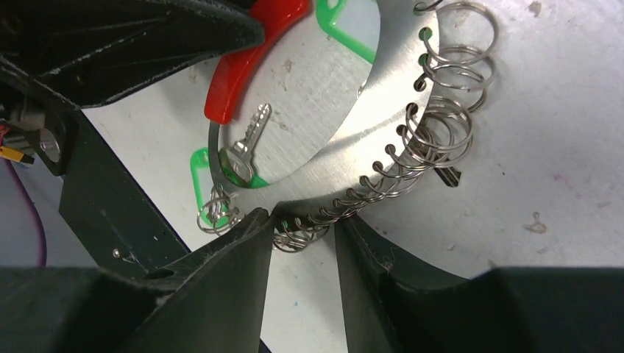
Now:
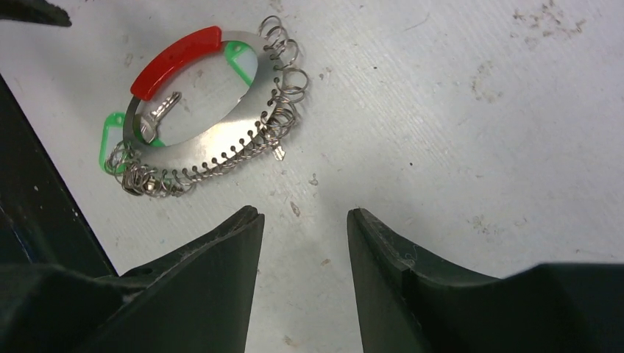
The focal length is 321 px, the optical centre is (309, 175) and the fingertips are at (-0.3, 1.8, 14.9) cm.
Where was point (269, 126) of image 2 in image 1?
[426, 130]
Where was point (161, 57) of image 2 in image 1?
[226, 58]
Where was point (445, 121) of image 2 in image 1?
out of view
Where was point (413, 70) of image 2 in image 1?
out of view
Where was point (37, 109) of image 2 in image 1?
[129, 155]
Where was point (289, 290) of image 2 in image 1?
out of view
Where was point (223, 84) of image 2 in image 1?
[328, 74]
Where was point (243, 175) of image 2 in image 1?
[391, 220]
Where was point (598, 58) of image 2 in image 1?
out of view
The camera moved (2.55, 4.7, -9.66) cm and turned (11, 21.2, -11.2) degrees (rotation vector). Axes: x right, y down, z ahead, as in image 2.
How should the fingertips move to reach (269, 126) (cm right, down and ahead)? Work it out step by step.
In image 1: (426, 130)
Lens distortion: small
With the camera's turn undone = (426, 130) rotated by (-11, -21.2, 11.2) degrees = (303, 204)
Disparity in y = 204 - 126 = 78 px
Pixels from centre = 204 - 175 = 29 px
Depth = (focal length * move down - pixels from centre * move ahead) / disparity = (321 * 4.7 - 29 * (-9.66)) / 78 = (1508.7 - (-280.14)) / 78 = 1788.84 / 78 = 22.9 cm
Right of the camera = (x - centre x) * depth / focal length = (269 - 309) * 22.9 / 321 = -2.9 cm
Down from the camera = (y - centre y) * depth / focal length = (126 - 175) * 22.9 / 321 = -3.5 cm
From the fingertips = (right, down, depth) - fingertips = (-2.9, -3.5, 22.9) - (-0.3, 1.8, 14.9) = (-2.6, -5.3, 8.0) cm
Between the fingers? no
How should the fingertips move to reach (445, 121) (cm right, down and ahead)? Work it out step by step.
In image 1: out of view, so can't triangulate
Depth by eye ~ 20.1 cm
Right of the camera = (x - centre x) * depth / focal length = (445 - 309) * 20.1 / 321 = 8.5 cm
Down from the camera = (y - centre y) * depth / focal length = (121 - 175) * 20.1 / 321 = -3.4 cm
From the fingertips = (right, down, depth) - fingertips = (8.5, -3.4, 20.1) - (-0.3, 1.8, 14.9) = (8.8, -5.2, 5.2) cm
Between the fingers? no
